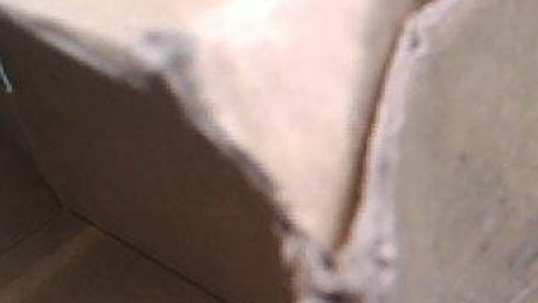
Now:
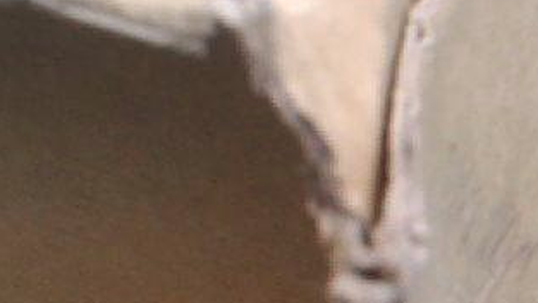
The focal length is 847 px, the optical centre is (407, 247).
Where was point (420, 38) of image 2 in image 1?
moved
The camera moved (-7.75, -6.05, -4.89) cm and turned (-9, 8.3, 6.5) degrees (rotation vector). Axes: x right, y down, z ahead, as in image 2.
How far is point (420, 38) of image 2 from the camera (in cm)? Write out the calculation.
Match in image 1: it moved, so can't triangulate
Depth by eye ≈ 8.5 cm
